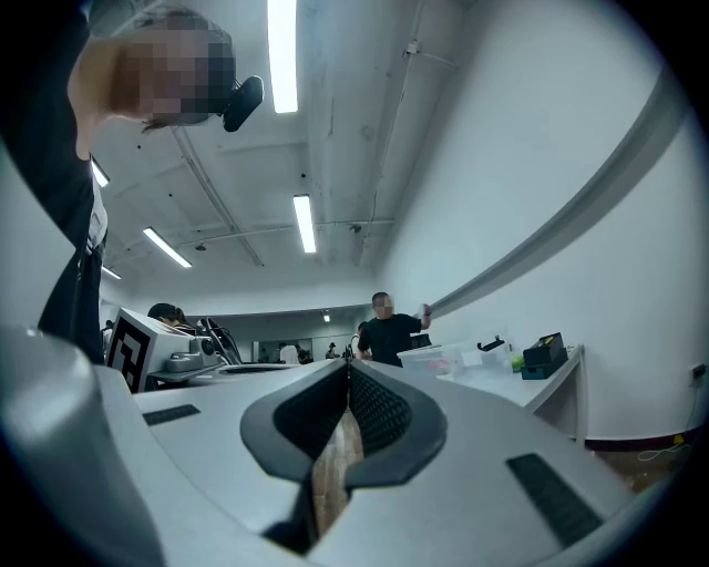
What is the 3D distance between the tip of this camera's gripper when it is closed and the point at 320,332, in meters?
5.264

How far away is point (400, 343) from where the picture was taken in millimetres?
1521

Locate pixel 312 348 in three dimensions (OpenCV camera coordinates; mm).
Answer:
(-1141, 2108, 4833)

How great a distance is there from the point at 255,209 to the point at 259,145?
1175 millimetres

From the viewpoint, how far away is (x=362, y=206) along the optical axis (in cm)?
275.0

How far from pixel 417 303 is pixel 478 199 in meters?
1.599

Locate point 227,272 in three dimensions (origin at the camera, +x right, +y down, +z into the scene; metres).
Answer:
(-3.216, -0.165, 3.824)

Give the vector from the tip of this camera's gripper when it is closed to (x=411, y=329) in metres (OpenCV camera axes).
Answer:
(0.615, 0.447, 1.467)

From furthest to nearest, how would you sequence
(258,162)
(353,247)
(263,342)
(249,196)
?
(263,342)
(353,247)
(249,196)
(258,162)

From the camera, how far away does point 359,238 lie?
340.1cm

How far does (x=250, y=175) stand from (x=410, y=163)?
2.237 m

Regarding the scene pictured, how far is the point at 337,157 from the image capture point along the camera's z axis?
192.7cm

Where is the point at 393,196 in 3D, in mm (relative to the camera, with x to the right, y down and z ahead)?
(666, -1270, 2372)

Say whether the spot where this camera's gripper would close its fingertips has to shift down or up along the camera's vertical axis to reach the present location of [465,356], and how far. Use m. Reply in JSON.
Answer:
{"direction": "down", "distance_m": 0.288}

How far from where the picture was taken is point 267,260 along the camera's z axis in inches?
155.90

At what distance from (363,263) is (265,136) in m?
3.212

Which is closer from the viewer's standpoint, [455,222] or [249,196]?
[455,222]

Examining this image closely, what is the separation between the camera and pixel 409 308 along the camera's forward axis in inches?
101.01

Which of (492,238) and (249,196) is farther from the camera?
(249,196)

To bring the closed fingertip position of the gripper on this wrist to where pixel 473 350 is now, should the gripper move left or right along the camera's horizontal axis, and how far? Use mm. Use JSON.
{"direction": "right", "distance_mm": 554}

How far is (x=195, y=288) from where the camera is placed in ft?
11.631

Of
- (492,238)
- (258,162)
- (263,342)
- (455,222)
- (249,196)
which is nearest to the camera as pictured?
(492,238)

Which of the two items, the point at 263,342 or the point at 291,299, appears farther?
the point at 263,342

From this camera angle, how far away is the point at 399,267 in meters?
2.819

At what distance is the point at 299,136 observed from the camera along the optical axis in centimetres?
165.9

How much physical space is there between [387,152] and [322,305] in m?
3.180

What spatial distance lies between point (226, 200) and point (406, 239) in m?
3.000
